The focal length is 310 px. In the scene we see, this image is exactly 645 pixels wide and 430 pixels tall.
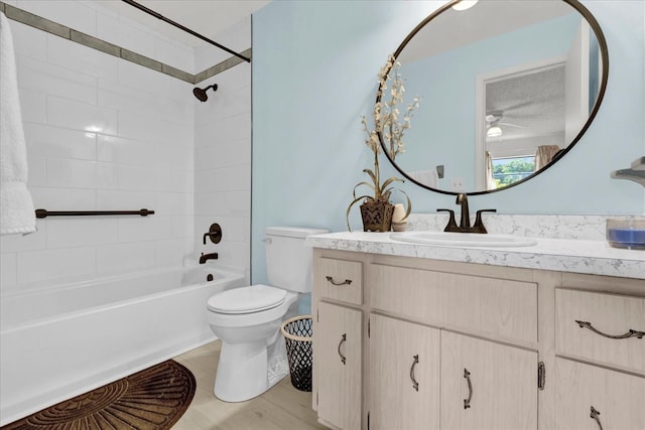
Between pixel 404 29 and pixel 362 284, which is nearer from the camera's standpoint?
pixel 362 284

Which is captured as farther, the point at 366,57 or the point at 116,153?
the point at 116,153

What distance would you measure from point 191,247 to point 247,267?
2.52 ft

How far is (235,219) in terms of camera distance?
2449mm

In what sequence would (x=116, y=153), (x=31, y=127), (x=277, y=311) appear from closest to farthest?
(x=277, y=311) < (x=31, y=127) < (x=116, y=153)

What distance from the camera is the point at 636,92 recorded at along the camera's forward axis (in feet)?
3.48

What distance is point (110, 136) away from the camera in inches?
90.4

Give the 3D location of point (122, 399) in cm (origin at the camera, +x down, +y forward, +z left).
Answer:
(91, 152, 98)

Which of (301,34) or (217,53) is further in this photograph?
(217,53)

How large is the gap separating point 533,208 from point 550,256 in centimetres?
57

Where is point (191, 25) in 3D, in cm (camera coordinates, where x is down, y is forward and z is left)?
(-152, 248, 104)

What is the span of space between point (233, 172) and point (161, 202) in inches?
27.5

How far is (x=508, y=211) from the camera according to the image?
129 centimetres

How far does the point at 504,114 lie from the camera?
51.4 inches

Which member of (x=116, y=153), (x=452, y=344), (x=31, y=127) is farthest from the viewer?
(x=116, y=153)

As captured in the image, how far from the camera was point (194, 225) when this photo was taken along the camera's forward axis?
282cm

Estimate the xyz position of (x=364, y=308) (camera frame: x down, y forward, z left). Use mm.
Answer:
(335, 1109, -150)

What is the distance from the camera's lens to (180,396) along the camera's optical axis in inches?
61.1

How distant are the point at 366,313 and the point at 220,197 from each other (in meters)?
1.85

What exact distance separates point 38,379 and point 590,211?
2.44 m

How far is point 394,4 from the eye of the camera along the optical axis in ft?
5.20

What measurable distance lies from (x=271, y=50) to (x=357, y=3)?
28.4 inches

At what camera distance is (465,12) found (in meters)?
1.38
